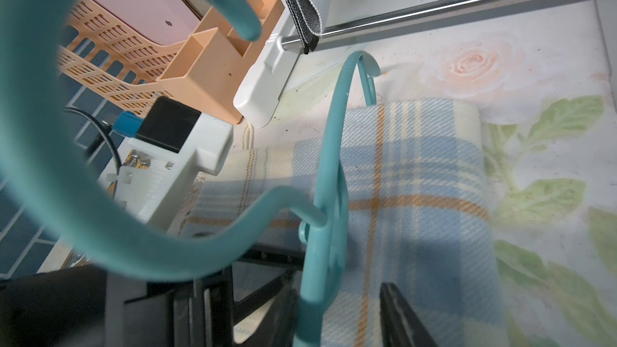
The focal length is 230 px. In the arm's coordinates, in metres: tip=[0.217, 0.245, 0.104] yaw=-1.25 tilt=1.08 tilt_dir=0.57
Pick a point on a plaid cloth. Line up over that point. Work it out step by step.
Plaid cloth: at (419, 240)
Going straight down, the gripper lands at: (333, 294)
Error right in the image ≈ 0.032 m
Error up in the image ≈ 0.033 m
Image right, in the arm's axes = (cos(yaw), sin(yaw)) = (cos(-1.25), sin(-1.25)) = (0.315, -0.949)
Image up, in the arm's axes = (-sin(yaw), cos(yaw)) = (0.949, 0.315)
Move = error right * image right + error up * image up = 0.032 * (0.315, -0.949) + 0.033 * (0.949, 0.315) = (0.041, -0.020) m
Target = tip + move = (0.217, 0.245) + (0.041, -0.020) = (0.258, 0.225) m
Distance to move = sqrt(0.041^2 + (-0.020)^2) = 0.046 m
Lined up before moving (within 0.02 m)? 0.046 >= 0.02, so no
